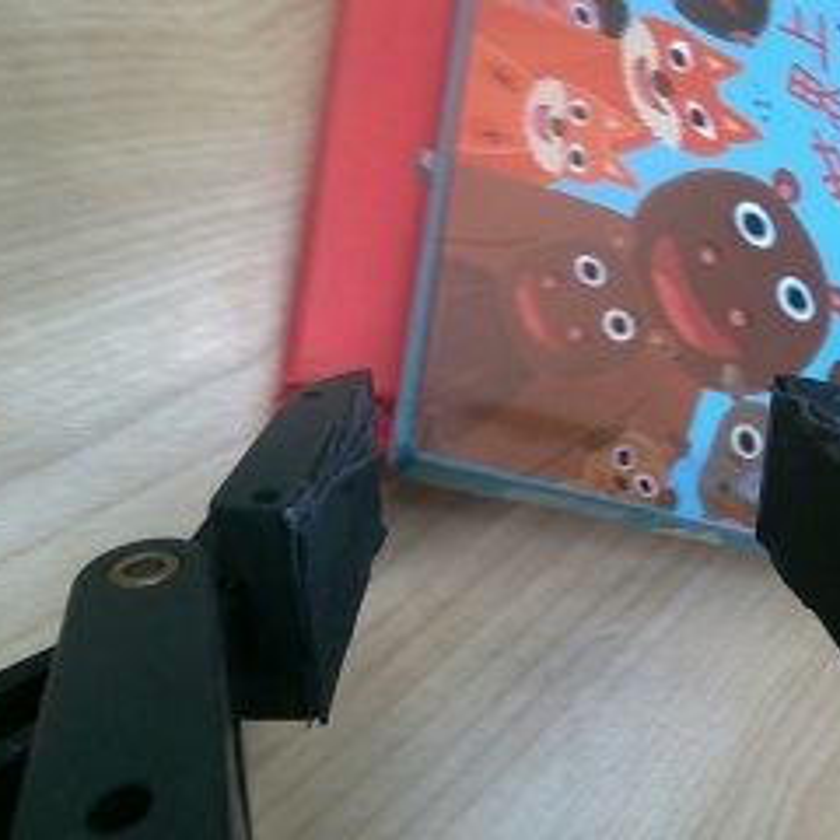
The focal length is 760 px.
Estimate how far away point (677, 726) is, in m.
0.13
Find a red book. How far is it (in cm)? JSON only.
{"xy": [390, 40], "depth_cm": 13.2}
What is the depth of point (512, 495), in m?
0.12
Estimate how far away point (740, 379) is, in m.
0.13
